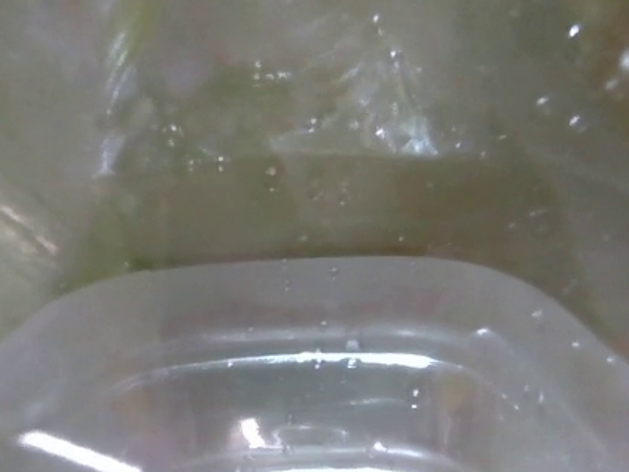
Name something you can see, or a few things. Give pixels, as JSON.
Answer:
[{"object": "clear bottle", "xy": [301, 414]}]

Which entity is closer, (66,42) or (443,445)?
(66,42)

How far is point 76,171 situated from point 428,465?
71 millimetres

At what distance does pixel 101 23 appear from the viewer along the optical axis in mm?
72

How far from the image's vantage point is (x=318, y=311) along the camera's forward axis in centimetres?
8.6

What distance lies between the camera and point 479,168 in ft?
0.26

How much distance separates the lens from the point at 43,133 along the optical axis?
7.5 cm

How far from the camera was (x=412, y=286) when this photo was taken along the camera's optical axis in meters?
0.09

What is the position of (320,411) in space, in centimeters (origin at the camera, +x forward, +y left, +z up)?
(9.0, -0.1, -2.8)

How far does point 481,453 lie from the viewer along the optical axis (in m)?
0.09

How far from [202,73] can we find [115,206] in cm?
2.1

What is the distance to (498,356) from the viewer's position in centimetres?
9.0

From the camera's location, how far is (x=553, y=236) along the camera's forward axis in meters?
0.08

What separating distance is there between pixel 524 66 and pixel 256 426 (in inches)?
2.54

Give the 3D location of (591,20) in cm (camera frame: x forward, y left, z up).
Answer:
(7.6, -3.4, 2.7)
